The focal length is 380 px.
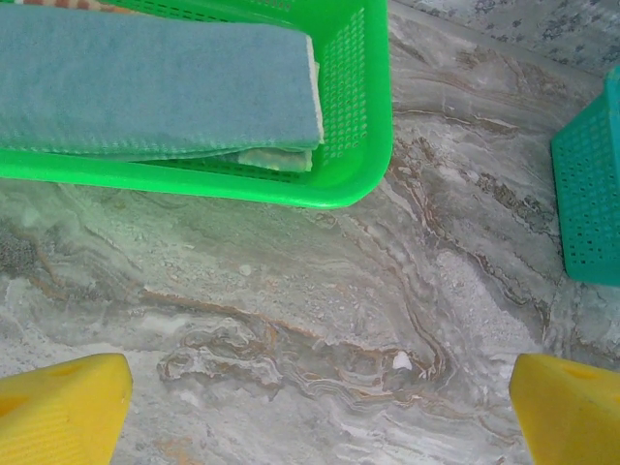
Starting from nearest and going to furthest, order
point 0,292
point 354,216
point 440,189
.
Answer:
point 0,292 → point 354,216 → point 440,189

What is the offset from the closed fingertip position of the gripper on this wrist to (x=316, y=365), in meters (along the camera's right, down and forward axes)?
(0.000, 0.087, 0.257)

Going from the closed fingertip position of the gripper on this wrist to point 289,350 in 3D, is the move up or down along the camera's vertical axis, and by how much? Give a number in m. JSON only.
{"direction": "down", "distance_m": 0.071}

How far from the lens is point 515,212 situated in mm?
464

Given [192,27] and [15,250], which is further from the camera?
[192,27]

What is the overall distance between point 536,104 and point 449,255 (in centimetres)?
27.1

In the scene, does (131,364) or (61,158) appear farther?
(131,364)

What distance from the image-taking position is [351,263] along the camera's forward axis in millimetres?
381

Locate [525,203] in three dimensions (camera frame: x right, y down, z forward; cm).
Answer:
(26.3, -3.6, 47.1)

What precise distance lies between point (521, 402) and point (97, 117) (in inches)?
12.77

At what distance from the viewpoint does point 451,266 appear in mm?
418

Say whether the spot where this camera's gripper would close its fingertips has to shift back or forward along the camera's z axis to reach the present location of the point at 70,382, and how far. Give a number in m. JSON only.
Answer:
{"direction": "back", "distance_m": 0.018}

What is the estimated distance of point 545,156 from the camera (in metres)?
0.500

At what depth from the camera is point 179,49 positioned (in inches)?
12.57

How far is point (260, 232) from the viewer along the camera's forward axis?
358 mm

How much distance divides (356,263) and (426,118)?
20.1cm

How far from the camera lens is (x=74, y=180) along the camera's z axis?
231 mm

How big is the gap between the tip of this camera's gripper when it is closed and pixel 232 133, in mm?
256

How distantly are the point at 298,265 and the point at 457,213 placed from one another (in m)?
0.201

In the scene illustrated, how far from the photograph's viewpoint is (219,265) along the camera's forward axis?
341 millimetres

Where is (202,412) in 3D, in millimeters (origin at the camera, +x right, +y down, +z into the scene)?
(-92, 148, 312)

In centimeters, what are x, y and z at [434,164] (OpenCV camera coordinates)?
(13.9, -8.0, 43.9)

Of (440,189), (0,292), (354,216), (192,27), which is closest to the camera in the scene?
(0,292)

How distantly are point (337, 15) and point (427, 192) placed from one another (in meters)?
0.206

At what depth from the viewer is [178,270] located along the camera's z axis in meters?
0.329

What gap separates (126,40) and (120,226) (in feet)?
0.505

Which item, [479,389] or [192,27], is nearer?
[192,27]
